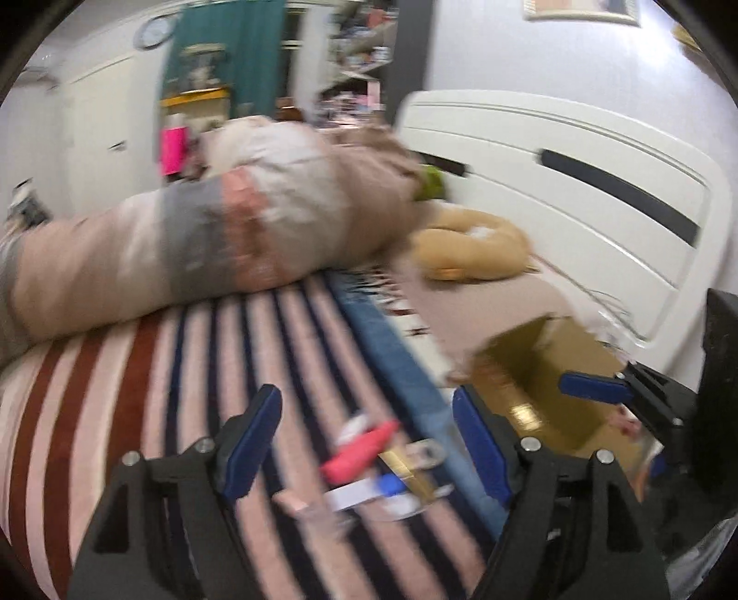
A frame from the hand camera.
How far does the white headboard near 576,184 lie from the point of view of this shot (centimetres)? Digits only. 55.4
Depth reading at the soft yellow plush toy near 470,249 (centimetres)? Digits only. 54.8
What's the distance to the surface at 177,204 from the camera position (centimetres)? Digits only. 45.6
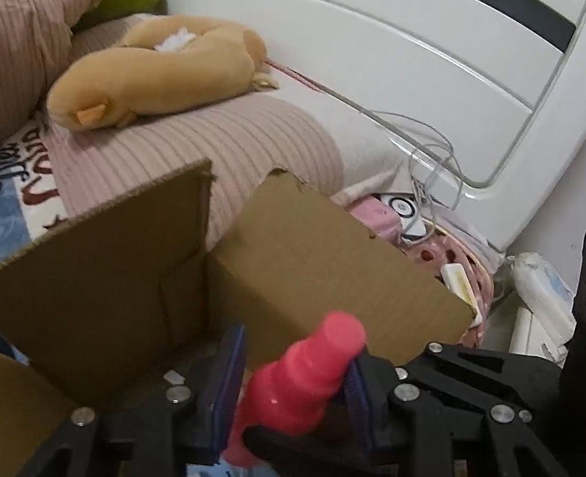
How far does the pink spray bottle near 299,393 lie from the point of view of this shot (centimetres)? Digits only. 10.0
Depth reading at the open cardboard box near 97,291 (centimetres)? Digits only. 14.0
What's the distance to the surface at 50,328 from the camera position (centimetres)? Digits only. 12.4
